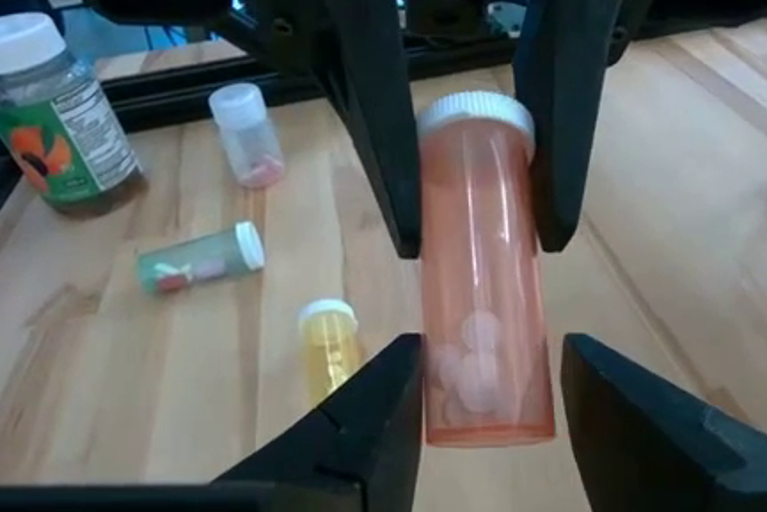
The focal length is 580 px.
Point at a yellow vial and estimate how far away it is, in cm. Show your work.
Pixel: (334, 352)
Edges: (304, 354), (359, 346)
Size in pixels = √((359 - 304)² + (354 - 346)²) = 56 px
Real size ≈ 2.5 cm
Distance = focal length × real size / size in pixels = 580 × 2.5 / 56 = 25.9 cm
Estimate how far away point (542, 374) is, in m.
0.092
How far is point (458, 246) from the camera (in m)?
0.097
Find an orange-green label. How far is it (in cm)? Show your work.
Pixel: (61, 136)
Edges: (43, 102), (90, 196)
Size in pixels = √((90 - 43)² + (196 - 102)²) = 105 px
Real size ≈ 6.1 cm
Distance = focal length × real size / size in pixels = 580 × 6.1 / 105 = 33.7 cm
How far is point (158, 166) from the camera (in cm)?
42.0
